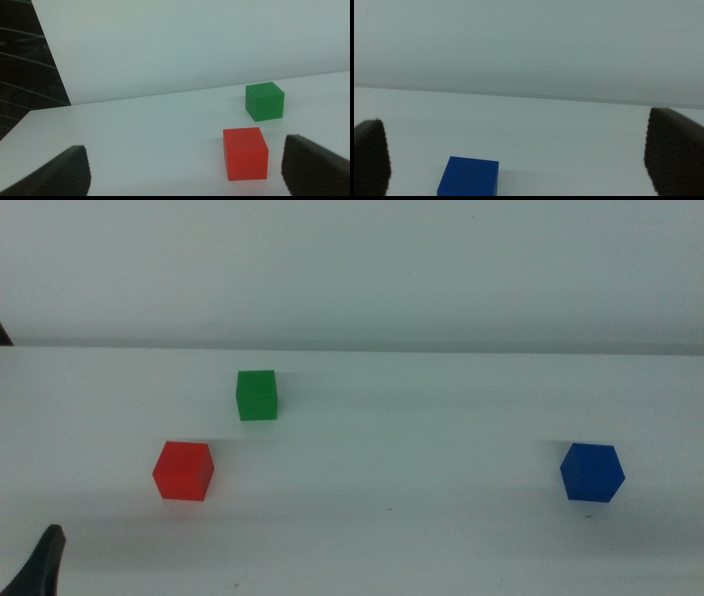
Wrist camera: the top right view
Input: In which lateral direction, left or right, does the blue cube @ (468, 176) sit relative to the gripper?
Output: left
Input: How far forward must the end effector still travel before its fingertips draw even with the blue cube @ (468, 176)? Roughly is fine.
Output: ~204 mm
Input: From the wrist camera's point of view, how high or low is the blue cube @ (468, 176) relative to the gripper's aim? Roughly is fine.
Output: 174 mm down
